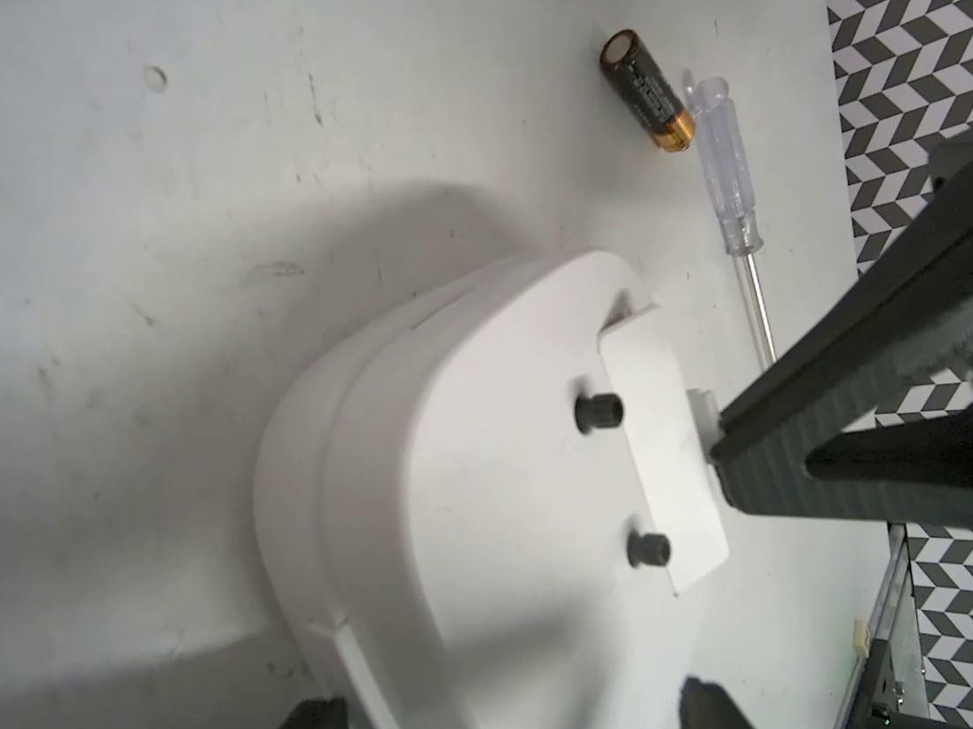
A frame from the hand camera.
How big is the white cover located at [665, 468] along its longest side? ~5.8 centimeters.
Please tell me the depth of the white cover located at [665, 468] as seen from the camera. ~12.7 centimeters.
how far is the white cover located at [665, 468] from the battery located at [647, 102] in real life ~14.1 centimeters.
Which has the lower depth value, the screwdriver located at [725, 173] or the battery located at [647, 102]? The battery.
